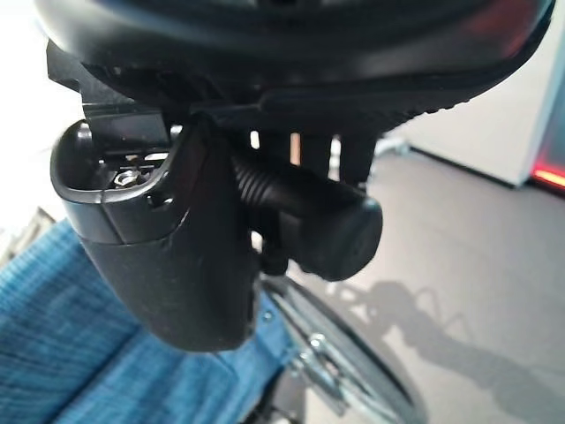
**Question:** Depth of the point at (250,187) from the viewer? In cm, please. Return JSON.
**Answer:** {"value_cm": 9.3}

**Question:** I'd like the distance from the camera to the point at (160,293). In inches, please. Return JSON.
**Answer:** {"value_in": 2.8}

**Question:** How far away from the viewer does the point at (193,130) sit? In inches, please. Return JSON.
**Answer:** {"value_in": 2.4}

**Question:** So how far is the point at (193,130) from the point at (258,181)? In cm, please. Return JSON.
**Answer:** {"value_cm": 3.4}

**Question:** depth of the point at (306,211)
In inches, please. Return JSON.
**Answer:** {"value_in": 3.4}

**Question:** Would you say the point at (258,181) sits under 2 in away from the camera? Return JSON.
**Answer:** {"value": false}

